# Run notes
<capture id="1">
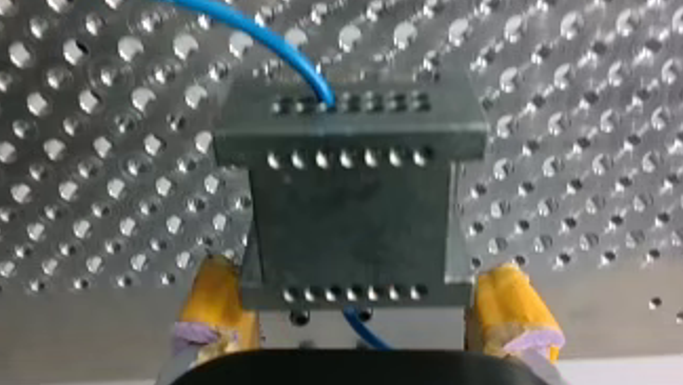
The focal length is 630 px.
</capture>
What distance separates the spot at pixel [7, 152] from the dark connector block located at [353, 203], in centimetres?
The actual distance between the spot at pixel [7, 152] and the dark connector block located at [353, 203] is close to 21.0 cm.
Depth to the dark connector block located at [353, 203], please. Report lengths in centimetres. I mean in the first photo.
The dark connector block located at [353, 203] sits 10.1 cm from the camera.
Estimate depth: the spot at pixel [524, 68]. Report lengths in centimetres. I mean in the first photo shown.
The spot at pixel [524, 68] has a depth from the camera of 23.7 cm.
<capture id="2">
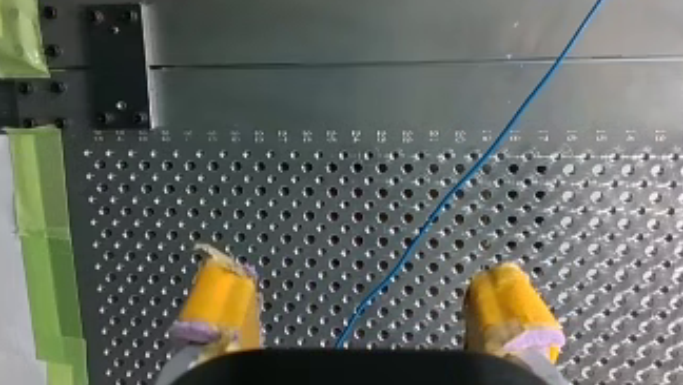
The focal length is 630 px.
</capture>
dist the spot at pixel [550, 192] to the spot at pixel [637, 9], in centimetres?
The direct distance between the spot at pixel [550, 192] and the spot at pixel [637, 9] works out to 14.0 cm.
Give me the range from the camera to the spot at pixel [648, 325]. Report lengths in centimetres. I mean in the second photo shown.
Seen from the camera, the spot at pixel [648, 325] lies at a depth of 48.0 cm.
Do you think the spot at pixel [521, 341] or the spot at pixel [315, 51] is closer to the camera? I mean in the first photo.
Between the spot at pixel [315, 51] and the spot at pixel [521, 341], the nearer to the camera turns out to be the spot at pixel [521, 341].
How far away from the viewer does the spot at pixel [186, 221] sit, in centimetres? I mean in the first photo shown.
The distance from the camera to the spot at pixel [186, 221] is 27.6 cm.
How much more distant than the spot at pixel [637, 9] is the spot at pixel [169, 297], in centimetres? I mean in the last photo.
Taking the spot at pixel [637, 9] as the reference, the spot at pixel [169, 297] is farther away by 12.0 cm.
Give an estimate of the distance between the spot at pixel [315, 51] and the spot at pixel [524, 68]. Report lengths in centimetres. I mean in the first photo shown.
A straight line from the spot at pixel [315, 51] to the spot at pixel [524, 68] would be 7.8 cm long.
